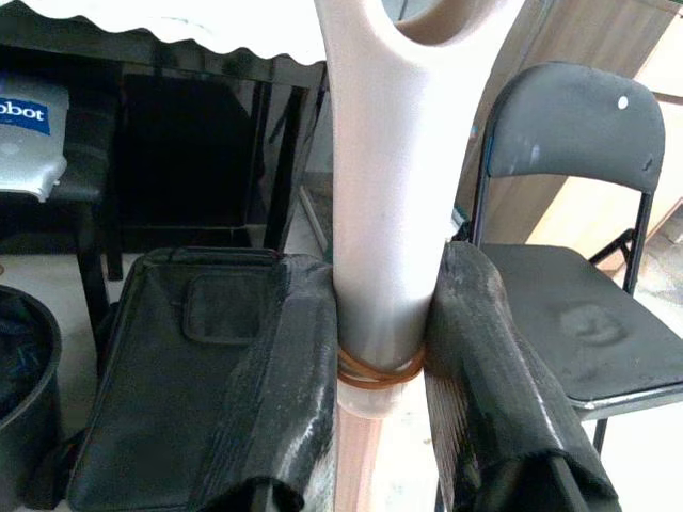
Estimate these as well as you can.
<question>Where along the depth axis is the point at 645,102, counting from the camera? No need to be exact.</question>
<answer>About 0.78 m from the camera.</answer>
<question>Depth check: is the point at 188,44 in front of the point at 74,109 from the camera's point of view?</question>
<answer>Yes.</answer>
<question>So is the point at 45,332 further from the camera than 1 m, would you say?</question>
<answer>No.</answer>
